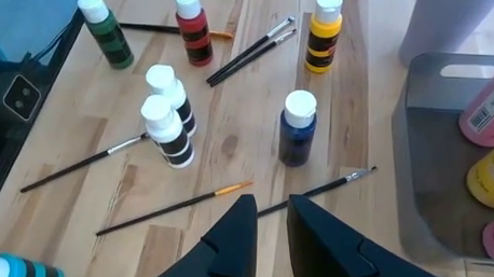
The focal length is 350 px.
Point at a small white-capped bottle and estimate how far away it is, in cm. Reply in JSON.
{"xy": [165, 129], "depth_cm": 31.8}
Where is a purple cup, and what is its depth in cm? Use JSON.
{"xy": [455, 2], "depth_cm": 32.3}
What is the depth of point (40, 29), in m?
1.623
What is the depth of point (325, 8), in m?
0.350
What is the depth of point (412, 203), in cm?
29.9
